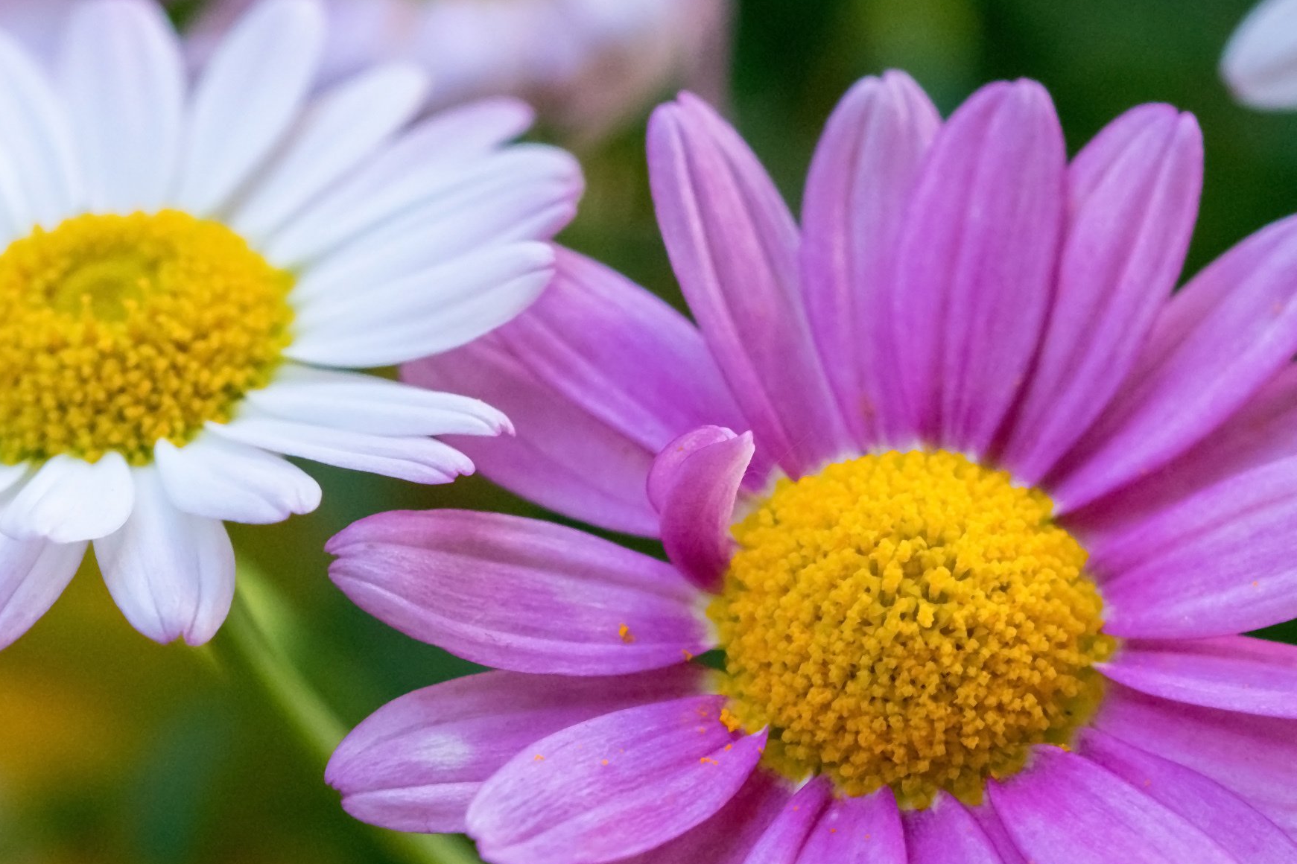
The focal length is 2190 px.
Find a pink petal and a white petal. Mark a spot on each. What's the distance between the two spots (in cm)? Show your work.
Pink petal: at (518, 594), depth: about 8.6 cm
White petal: at (432, 202), depth: about 9.8 cm
Gap across the image: about 1.7 cm
Depth gap = 9.8 - 8.6 = 1.2 cm
Straight-line distance = sqrt(gap across the image^2 + depth gap^2) = sqrt(1.7^2 + 1.2^2) = 2.1 cm
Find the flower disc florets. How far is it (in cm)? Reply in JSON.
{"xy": [908, 626], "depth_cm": 8.4}
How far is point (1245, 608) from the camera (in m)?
0.08
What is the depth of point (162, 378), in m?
0.09
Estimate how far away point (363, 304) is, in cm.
9.5
